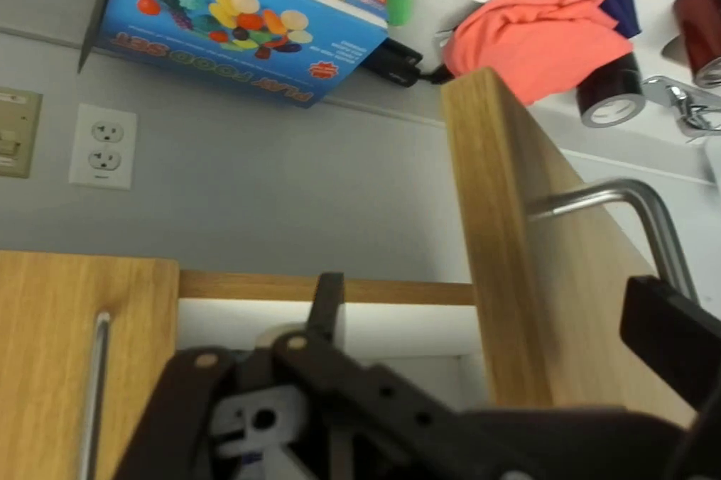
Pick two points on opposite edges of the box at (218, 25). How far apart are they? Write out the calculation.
True size: about 29.1 cm
Edge pixels: (95, 4), (370, 52)
Size in the image = sqrt((370 - 95)^2 + (52 - 4)^2) = 279 px
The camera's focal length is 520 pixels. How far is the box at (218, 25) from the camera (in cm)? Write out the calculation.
Depth = focal length * true size / size in the image = 520 * 29.1 / 279 = 54.2 cm
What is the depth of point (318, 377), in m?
0.10
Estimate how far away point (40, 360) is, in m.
0.25
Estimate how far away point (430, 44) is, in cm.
87.5
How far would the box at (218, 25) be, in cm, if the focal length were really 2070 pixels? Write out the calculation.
Depth = focal length * true size / size in the image = 2070 * 29.1 / 279 = 215.9 cm
